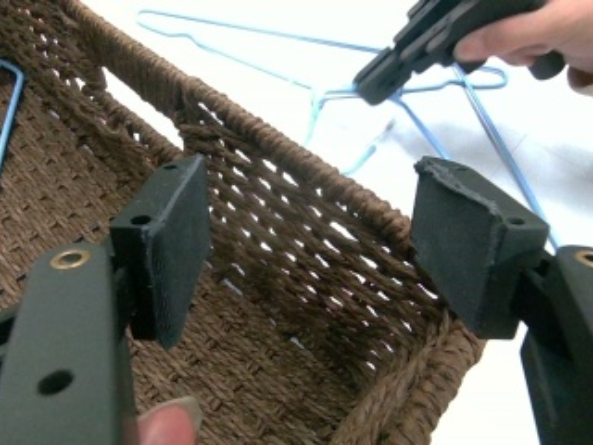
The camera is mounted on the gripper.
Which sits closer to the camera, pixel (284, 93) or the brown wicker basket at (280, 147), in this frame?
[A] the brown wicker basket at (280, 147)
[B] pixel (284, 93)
[A]
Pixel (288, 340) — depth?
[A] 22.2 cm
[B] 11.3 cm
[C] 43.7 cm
[A]
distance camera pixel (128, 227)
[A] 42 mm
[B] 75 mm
[B]
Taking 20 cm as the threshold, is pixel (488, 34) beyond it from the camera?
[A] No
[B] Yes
[B]
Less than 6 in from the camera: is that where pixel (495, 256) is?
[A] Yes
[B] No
[A]
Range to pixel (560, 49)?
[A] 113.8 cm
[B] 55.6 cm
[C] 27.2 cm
[C]
